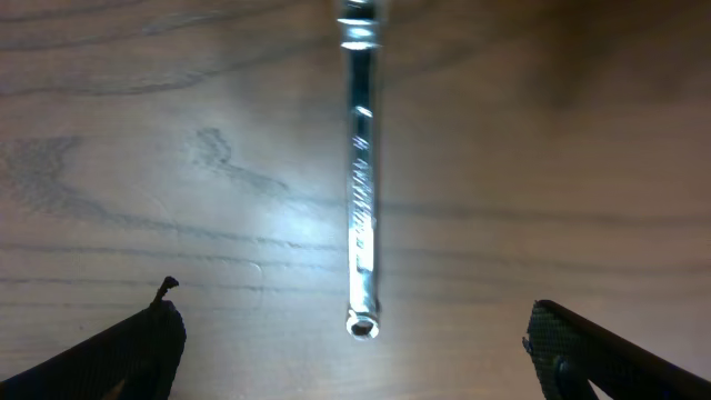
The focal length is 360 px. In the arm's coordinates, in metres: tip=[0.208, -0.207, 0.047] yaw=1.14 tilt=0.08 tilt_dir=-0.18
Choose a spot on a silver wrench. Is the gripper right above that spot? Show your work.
Silver wrench: pixel (361, 18)
Spot straight below the gripper: (349, 220)
Error right in the image ~ 0.003 m
Error up in the image ~ 0.072 m
Image right, in the arm's axes = (cos(yaw), sin(yaw)) = (cos(1.14), sin(1.14)) = (0.418, 0.909)
Image up, in the arm's axes = (-sin(yaw), cos(yaw)) = (-0.909, 0.418)
Move = error right * image right + error up * image up = 0.003 * (0.418, 0.909) + 0.072 * (-0.909, 0.418) = (-0.064, 0.033) m
New position = tip + move = (0.208, -0.207) + (-0.064, 0.033) = (0.144, -0.174) m
Distance to move = sqrt((-0.064)**2 + 0.033**2) = 0.072 m
Lined up (within 0.02 m)? 0.072 >= 0.02, so no
